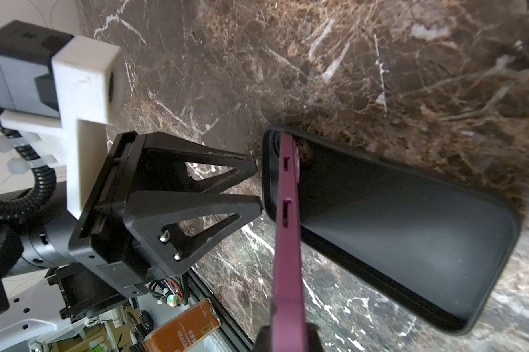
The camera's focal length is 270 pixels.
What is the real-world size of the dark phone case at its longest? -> 6.0 in
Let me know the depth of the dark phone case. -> 5.4 in
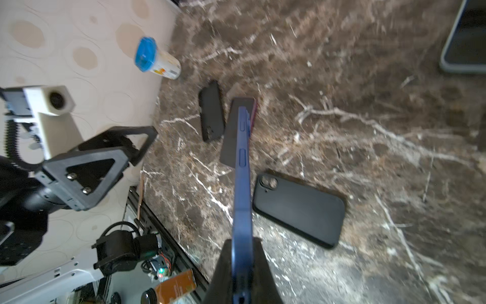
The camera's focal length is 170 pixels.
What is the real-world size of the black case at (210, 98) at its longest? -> 5.8 in
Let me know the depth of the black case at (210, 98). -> 17.7 in
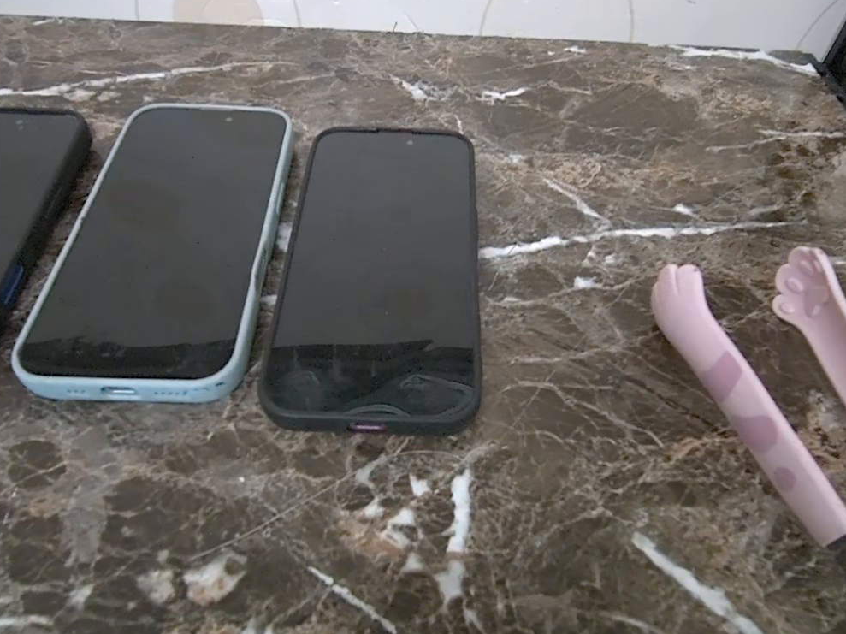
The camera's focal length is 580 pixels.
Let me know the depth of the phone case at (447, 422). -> 7.4 in
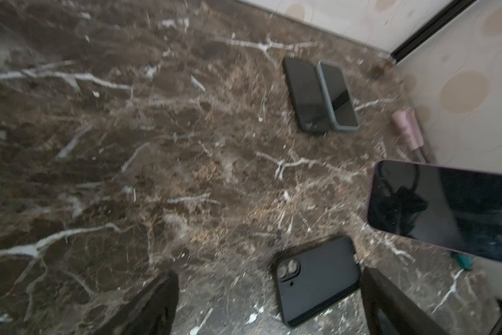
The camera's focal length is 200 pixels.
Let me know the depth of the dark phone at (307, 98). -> 15.0 in
